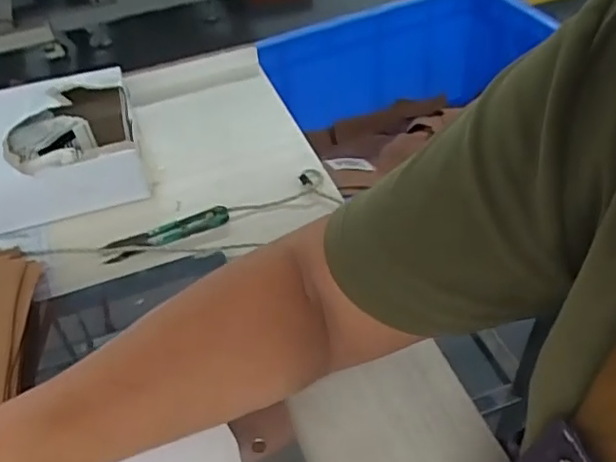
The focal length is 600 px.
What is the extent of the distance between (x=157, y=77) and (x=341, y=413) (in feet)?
1.46

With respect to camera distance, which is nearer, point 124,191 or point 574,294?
point 574,294

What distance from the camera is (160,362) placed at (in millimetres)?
315

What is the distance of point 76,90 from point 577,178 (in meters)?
0.48

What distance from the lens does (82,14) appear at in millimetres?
2626

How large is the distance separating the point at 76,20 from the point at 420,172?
2725 millimetres

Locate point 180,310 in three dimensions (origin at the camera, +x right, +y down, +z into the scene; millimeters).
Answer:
(-72, 45, 338)

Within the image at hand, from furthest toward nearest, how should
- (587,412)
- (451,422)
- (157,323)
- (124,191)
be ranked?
1. (124,191)
2. (451,422)
3. (157,323)
4. (587,412)

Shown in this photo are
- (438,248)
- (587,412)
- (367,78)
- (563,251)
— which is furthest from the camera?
(367,78)

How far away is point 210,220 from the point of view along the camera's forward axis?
19.97 inches

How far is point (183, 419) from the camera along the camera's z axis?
32.4 cm

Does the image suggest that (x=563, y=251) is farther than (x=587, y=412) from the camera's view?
Yes

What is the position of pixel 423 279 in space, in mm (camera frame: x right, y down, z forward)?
(58, 25, 303)

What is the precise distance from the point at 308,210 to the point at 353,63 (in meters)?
0.50

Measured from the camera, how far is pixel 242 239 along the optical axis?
49.8 centimetres

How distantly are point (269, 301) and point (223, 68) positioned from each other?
0.41 metres

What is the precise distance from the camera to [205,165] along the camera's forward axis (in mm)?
578

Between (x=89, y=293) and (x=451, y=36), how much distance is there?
73.5 centimetres

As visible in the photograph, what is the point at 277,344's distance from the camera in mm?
334

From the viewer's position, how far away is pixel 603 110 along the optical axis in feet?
0.73

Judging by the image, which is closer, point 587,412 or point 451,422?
point 587,412

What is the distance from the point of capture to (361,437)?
36.6 cm

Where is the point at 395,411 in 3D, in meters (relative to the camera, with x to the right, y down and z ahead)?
(0.055, 0.114, 0.378)
